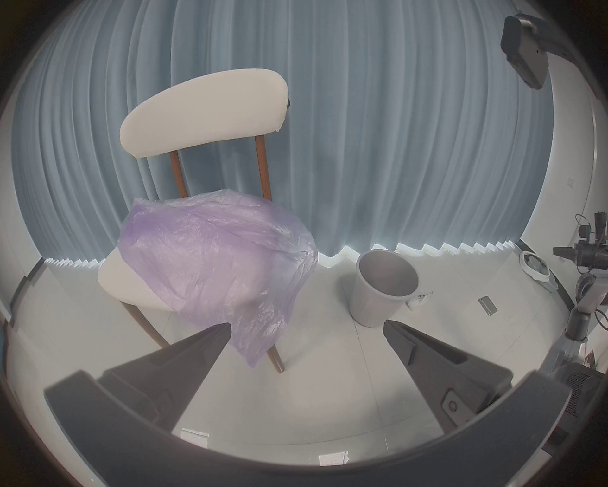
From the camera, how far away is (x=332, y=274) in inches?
31.83

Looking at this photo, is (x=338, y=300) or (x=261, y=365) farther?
(x=338, y=300)

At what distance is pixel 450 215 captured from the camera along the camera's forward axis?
75.7 centimetres

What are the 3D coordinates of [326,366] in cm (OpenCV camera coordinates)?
(7.7, 39.8, 45.8)

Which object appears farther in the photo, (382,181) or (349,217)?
(349,217)

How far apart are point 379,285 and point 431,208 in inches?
20.73

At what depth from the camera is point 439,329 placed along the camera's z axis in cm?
51.3

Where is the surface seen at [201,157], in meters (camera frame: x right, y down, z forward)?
(-0.399, -0.340, 0.530)

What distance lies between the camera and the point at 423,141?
1.806ft

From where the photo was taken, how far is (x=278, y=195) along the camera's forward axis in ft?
2.255

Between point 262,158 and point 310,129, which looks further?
point 310,129

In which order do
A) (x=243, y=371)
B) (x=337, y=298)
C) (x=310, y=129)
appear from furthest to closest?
(x=337, y=298) > (x=310, y=129) > (x=243, y=371)

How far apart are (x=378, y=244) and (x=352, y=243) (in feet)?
0.635

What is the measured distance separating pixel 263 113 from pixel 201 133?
203mm

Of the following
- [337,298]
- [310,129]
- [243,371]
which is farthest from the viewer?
[337,298]

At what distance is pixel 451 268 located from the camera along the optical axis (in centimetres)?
79.4

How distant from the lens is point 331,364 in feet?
1.516

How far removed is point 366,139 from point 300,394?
0.953 m

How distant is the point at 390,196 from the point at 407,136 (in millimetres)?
299

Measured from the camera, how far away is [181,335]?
1.682 ft

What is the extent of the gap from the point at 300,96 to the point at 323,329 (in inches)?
33.79

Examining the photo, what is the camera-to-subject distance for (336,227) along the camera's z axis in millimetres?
737

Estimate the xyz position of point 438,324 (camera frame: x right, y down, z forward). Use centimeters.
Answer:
(57.6, 34.1, 53.0)
